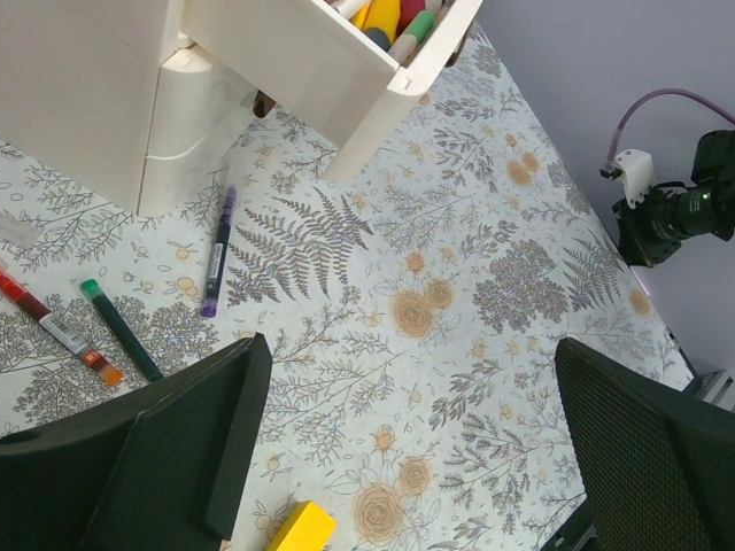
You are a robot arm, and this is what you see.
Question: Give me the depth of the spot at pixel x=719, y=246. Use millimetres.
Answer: Approximately 624 mm.

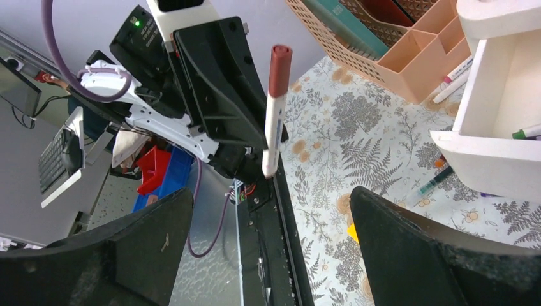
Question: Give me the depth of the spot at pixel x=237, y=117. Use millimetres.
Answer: Approximately 224 mm.

